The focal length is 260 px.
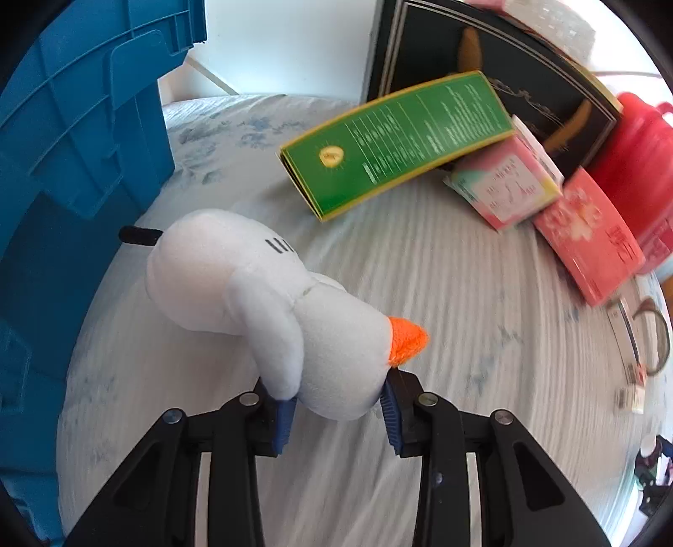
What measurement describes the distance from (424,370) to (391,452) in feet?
0.183

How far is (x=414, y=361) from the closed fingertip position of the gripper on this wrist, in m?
0.058

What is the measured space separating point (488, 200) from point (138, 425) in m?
0.329

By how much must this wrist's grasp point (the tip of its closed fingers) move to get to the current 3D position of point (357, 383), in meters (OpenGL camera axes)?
(0.009, -0.001, 0.042)

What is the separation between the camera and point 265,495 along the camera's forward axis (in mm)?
113

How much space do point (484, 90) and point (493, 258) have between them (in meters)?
0.141

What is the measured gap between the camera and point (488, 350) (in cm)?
15.9

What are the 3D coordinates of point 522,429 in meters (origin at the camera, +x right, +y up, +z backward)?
(0.059, -0.046, -0.055)

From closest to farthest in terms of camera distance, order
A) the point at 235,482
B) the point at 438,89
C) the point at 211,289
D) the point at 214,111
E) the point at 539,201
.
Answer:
the point at 235,482 < the point at 211,289 < the point at 438,89 < the point at 539,201 < the point at 214,111

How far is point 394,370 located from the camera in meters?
0.099

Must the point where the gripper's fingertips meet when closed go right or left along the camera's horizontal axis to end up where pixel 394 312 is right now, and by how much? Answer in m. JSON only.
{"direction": "right", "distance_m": 0.040}

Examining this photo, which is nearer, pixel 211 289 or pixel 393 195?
pixel 211 289

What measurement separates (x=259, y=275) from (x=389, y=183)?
0.322ft

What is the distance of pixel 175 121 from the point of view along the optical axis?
0.904ft

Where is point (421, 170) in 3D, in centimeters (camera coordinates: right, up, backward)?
(5.2, 6.8, -13.9)

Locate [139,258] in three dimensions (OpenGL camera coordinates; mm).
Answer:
(-173, 23, -180)

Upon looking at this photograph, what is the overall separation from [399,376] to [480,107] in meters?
0.174

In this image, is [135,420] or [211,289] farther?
[135,420]

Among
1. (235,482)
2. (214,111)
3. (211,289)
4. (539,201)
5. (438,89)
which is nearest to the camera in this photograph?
(235,482)

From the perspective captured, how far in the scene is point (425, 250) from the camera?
0.195 metres

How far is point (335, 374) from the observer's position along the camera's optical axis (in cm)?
8.8

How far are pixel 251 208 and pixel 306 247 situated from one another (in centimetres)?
6.5

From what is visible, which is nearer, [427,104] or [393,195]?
[427,104]

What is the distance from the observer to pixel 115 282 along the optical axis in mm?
168

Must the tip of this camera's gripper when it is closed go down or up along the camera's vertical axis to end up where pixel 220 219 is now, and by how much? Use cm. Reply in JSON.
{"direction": "up", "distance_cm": 5.9}

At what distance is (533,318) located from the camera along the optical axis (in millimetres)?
170

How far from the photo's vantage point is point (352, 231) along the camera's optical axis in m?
0.198
